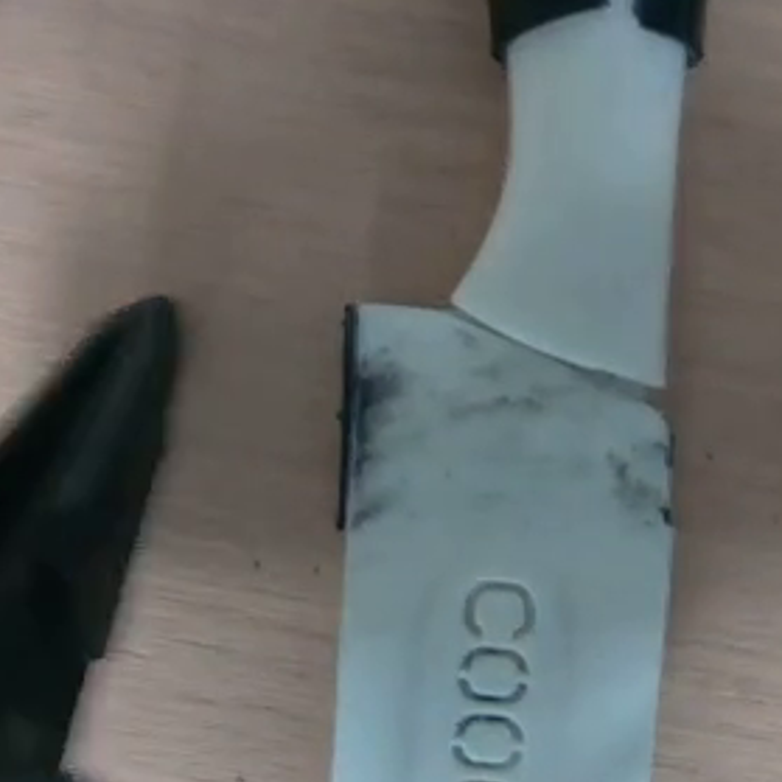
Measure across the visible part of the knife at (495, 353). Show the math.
Actual size ~ 4.6 cm
Edges: (347, 344), (665, 365)
Size in pixels = sqrt((665 - 347)**2 + (365 - 344)**2) = 319 px
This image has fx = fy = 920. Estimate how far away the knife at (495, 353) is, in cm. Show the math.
Distance from the camera = focal length * actual size / size in pixels = 920 * 4.6 / 319 = 13.3 cm
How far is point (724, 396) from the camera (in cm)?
14.5
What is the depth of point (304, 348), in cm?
14.3
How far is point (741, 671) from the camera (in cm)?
14.5
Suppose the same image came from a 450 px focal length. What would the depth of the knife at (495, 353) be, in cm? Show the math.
Distance from the camera = focal length * actual size / size in pixels = 450 * 4.6 / 319 = 6.5 cm
